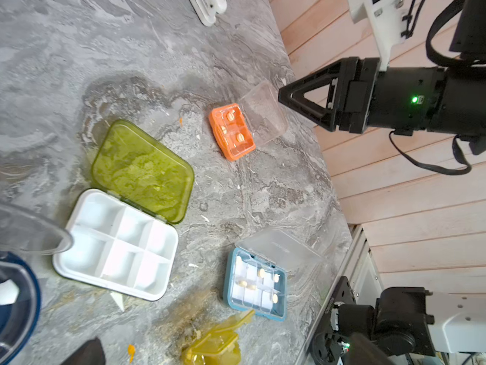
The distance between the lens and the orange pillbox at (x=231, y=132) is 14 inches.
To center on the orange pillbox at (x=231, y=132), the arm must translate right.
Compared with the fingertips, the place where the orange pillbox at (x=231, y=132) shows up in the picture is higher.
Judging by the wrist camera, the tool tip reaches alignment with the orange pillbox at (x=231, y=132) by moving up.
